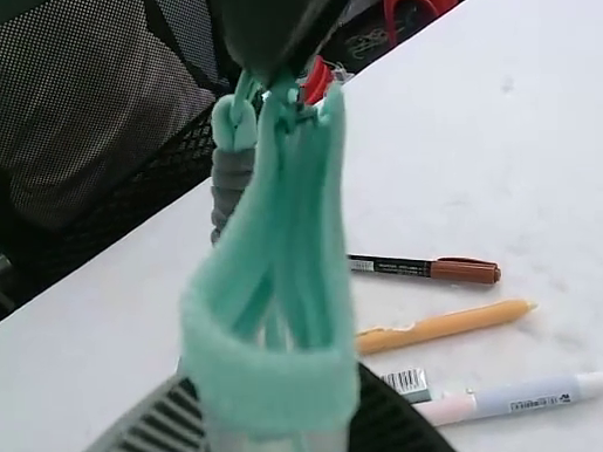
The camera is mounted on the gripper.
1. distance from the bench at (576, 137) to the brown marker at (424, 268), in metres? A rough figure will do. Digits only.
0.17
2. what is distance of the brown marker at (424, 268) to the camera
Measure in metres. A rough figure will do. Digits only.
0.35
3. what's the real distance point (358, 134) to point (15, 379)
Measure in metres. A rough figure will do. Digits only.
0.37
